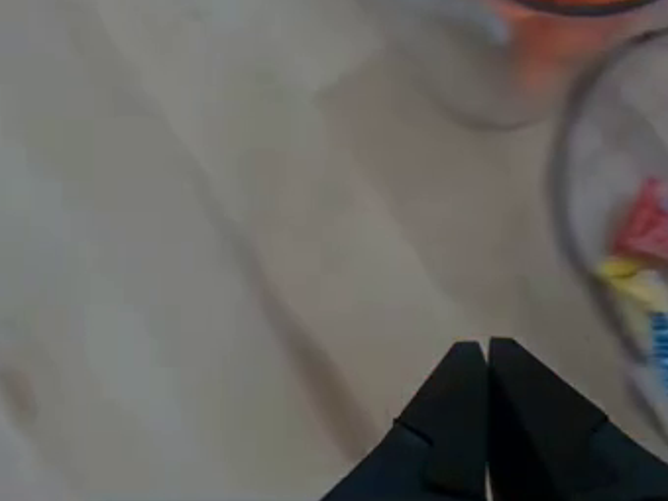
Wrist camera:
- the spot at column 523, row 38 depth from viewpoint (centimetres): 21.5
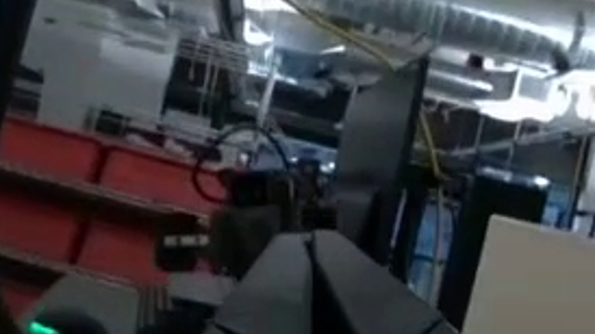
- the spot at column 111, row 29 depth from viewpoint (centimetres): 447.4
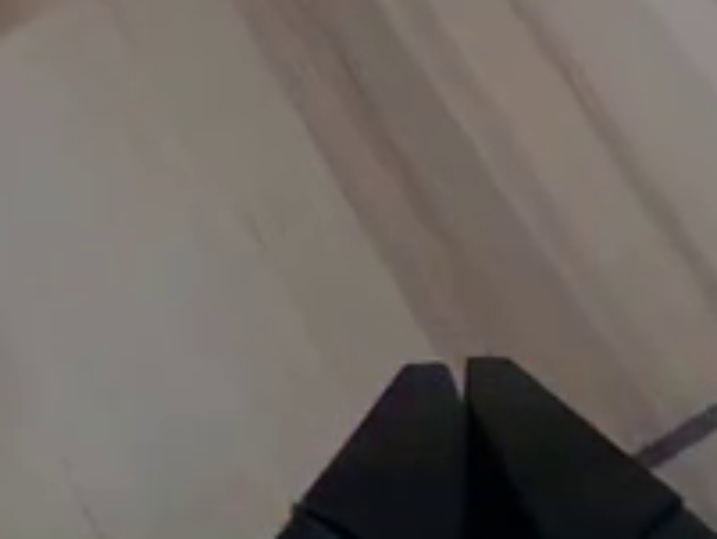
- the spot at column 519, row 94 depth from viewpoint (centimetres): 22.7
